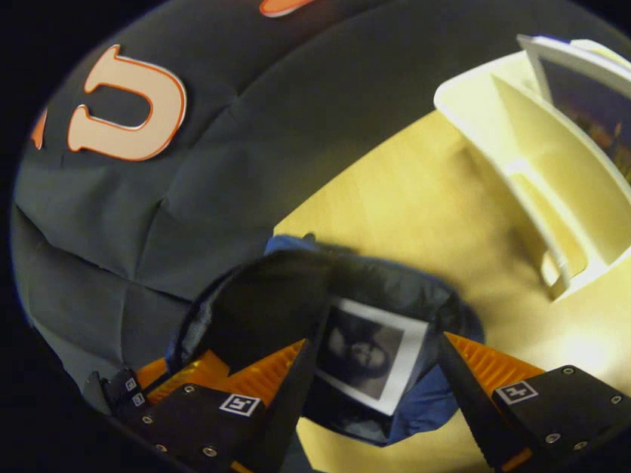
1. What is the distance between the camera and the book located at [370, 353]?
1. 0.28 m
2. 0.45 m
1. 0.28 m
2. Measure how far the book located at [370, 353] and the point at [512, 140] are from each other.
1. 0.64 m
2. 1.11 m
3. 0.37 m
3. 0.37 m
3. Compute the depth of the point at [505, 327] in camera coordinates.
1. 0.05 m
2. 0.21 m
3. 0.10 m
2. 0.21 m
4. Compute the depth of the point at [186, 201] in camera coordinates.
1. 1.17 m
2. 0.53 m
2. 0.53 m
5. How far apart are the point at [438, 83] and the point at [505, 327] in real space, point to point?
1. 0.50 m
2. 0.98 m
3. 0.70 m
1. 0.50 m
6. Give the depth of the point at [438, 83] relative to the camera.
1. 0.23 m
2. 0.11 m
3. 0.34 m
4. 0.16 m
3. 0.34 m
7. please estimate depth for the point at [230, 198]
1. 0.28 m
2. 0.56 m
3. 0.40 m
2. 0.56 m
